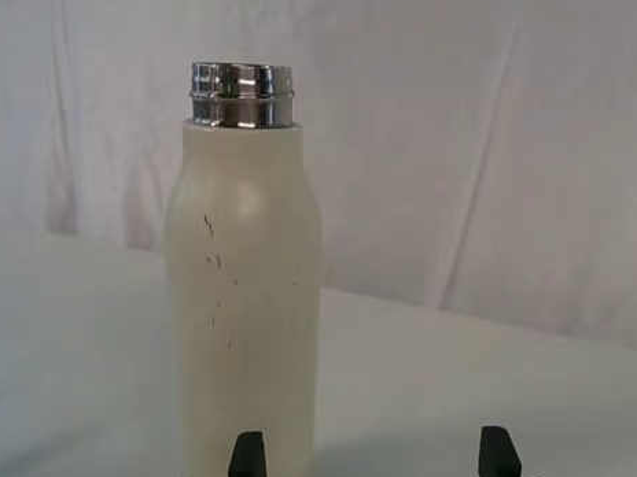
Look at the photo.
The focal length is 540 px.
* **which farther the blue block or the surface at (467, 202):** not in this picture
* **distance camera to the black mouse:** not in the image
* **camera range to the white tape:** not found
